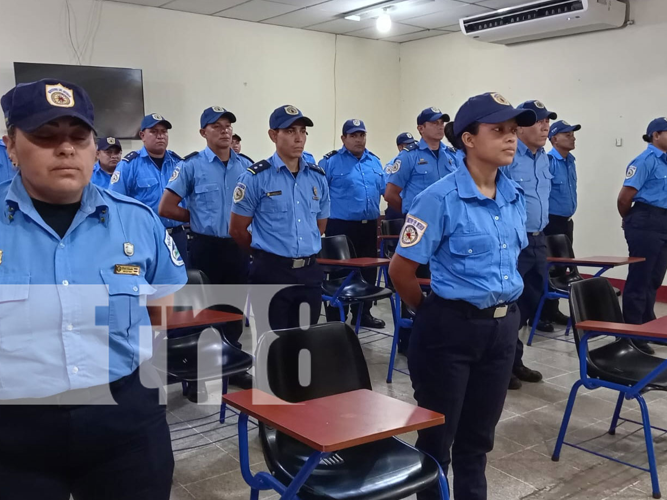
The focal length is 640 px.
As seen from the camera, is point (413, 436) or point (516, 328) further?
point (413, 436)

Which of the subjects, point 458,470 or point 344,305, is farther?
point 344,305

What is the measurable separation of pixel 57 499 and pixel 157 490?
21 centimetres

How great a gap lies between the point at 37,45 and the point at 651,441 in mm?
6480

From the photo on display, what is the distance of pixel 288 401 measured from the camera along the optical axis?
2.33 metres

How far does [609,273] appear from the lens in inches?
286

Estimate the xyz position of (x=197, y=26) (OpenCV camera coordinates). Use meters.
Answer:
(-1.61, -2.64, 7.64)

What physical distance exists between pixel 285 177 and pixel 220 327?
96 cm

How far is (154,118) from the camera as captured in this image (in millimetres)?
5365

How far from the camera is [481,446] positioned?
91.9 inches

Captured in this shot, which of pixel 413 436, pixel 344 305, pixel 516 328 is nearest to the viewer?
pixel 516 328

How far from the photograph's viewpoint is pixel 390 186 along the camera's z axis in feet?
18.9

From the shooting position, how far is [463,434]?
236 centimetres

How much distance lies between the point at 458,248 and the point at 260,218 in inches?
69.3

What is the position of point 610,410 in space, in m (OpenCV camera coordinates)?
(1.70, 0.98, 3.87)

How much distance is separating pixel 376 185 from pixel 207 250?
97.0 inches

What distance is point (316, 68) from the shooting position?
879 cm

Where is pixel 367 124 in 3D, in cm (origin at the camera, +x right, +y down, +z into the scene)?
(51, -187, 950)

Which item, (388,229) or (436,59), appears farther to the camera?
(436,59)

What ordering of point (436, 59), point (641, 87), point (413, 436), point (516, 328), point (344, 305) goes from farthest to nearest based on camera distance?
point (436, 59), point (641, 87), point (344, 305), point (413, 436), point (516, 328)

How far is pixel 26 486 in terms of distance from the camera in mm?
1346

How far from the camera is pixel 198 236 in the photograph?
454cm

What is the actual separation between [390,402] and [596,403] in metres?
2.54
